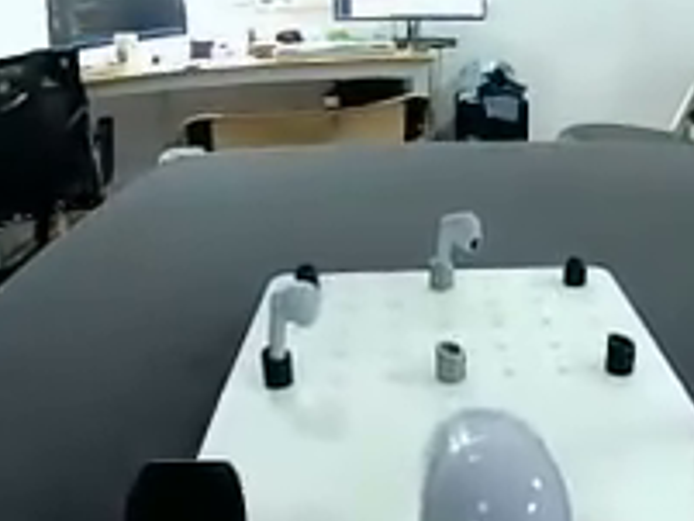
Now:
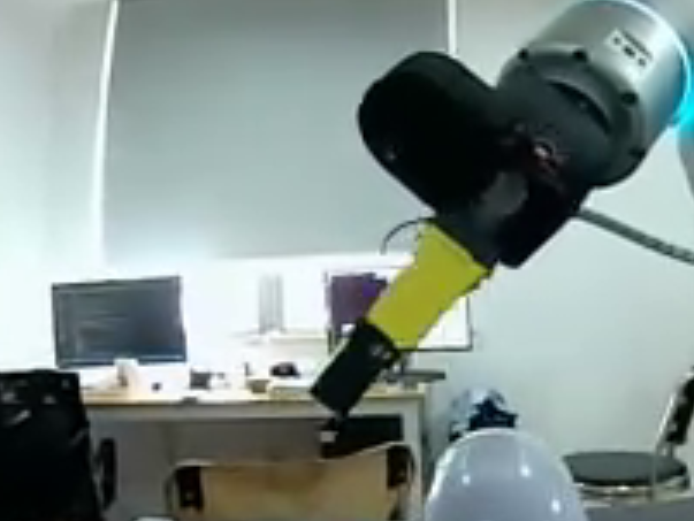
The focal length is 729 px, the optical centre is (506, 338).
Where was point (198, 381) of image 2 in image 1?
[200, 50]
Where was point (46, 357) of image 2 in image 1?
[41, 43]
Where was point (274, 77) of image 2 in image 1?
out of view
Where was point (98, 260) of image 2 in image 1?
out of view
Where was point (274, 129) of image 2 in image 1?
out of view
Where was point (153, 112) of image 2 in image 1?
out of view
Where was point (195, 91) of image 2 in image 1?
out of view
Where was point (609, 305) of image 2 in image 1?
out of view
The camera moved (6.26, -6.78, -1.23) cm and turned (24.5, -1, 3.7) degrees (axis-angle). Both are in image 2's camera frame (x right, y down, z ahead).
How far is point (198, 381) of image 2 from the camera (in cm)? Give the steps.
Match in image 1: (200, 50)
Lens distortion: too large to triangulate
Depth: about 254.0 cm
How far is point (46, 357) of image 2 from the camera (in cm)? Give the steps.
Match in image 1: (41, 43)
Lens distortion: too large to triangulate
Depth: about 272.4 cm
